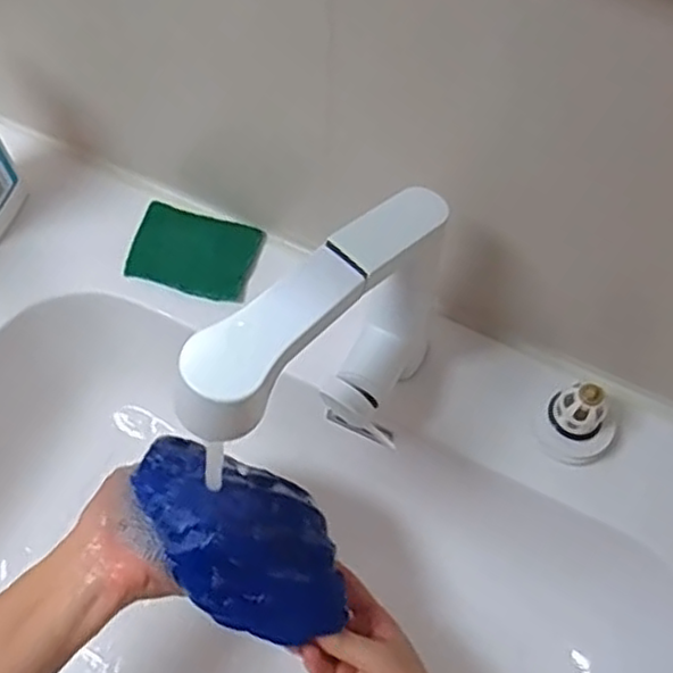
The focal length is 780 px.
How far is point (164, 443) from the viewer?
1.692ft

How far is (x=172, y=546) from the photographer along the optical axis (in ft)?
1.573

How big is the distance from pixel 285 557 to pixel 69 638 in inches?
5.32

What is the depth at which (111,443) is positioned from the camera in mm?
712

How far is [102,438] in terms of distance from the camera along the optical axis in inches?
27.89

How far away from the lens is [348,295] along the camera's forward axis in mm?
396

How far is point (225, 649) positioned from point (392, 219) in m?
0.400

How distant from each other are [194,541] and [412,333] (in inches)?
7.83

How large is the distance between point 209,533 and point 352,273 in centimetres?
19.2

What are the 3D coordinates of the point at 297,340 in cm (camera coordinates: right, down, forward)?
(-1.9, 0.2, 38.1)

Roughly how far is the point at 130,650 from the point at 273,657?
0.115m

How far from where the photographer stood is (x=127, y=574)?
1.555 feet

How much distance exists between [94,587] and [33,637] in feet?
0.139

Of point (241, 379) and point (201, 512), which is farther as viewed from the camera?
point (201, 512)

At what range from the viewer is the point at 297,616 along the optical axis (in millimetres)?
507

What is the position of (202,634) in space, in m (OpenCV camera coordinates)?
(-0.109, 0.245, 0.639)

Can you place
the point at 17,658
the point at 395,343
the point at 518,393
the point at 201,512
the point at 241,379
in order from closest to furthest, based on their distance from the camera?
the point at 241,379, the point at 17,658, the point at 201,512, the point at 395,343, the point at 518,393

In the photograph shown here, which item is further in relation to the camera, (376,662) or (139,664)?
(139,664)

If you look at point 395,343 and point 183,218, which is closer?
point 395,343

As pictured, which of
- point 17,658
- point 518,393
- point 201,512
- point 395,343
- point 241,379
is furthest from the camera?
point 518,393

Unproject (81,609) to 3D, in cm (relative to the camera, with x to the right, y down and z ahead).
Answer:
(-14.9, 16.0, 45.5)

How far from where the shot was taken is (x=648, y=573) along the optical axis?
57.1 centimetres

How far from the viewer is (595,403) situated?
0.521m
